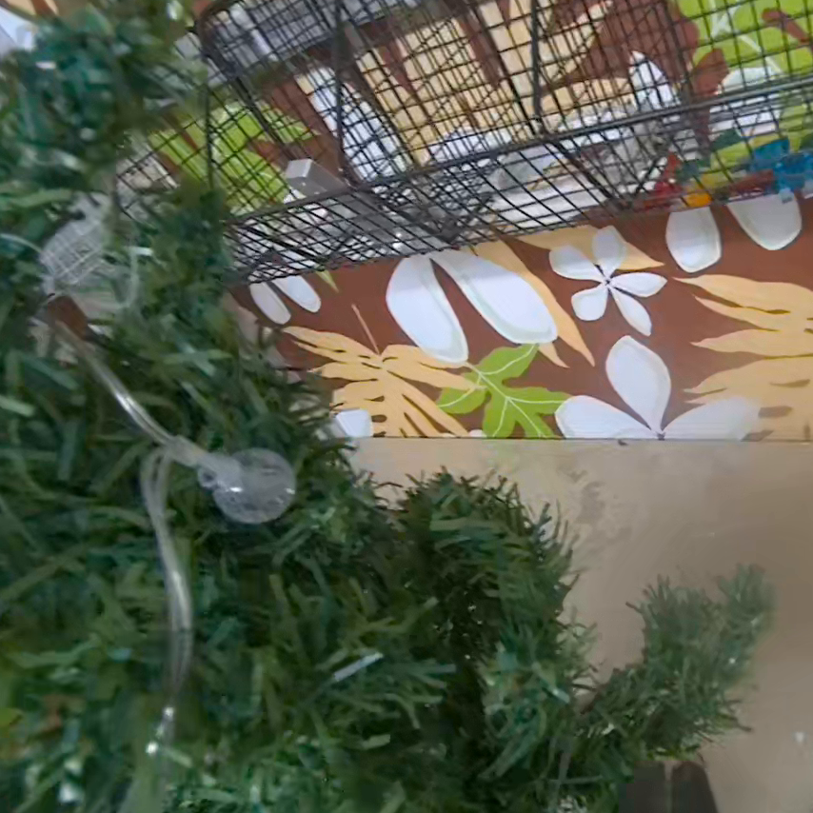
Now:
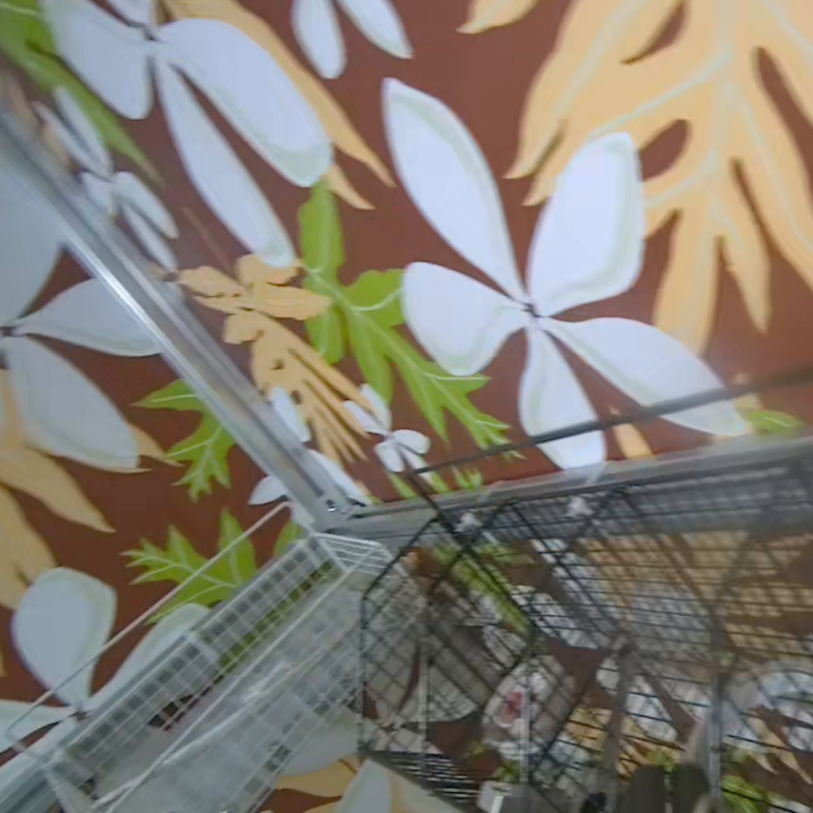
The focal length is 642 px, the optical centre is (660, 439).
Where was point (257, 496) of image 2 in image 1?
out of view
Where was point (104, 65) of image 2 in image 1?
out of view
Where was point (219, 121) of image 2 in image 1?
out of view
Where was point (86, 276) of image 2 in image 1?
out of view
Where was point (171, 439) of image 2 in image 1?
out of view
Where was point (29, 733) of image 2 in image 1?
out of view
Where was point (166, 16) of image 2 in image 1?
out of view
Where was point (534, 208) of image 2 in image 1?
out of view
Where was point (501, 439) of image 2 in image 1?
out of view
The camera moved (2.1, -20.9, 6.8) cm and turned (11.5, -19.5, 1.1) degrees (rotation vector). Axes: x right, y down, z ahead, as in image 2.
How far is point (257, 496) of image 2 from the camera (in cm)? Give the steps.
Match in image 1: out of view, so can't triangulate
Depth by eye ≈ 67.1 cm
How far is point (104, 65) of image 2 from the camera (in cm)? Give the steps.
Match in image 1: out of view, so can't triangulate
Depth by eye ≈ 42.0 cm
